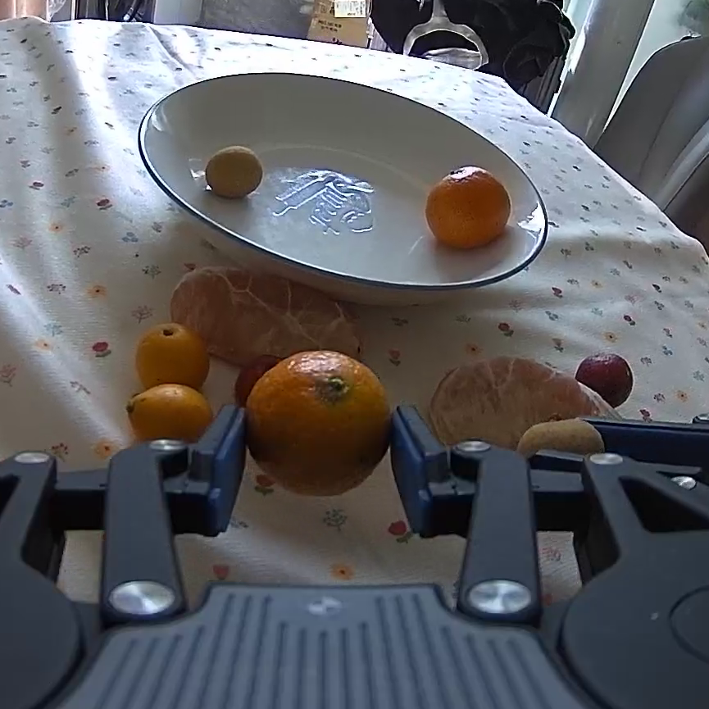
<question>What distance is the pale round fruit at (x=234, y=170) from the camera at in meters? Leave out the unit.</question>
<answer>0.299</answer>
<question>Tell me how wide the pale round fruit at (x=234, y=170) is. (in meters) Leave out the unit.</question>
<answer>0.029</answer>
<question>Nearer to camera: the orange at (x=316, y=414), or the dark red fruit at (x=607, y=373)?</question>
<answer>orange</answer>
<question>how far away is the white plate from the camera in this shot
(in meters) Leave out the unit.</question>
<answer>0.365</answer>
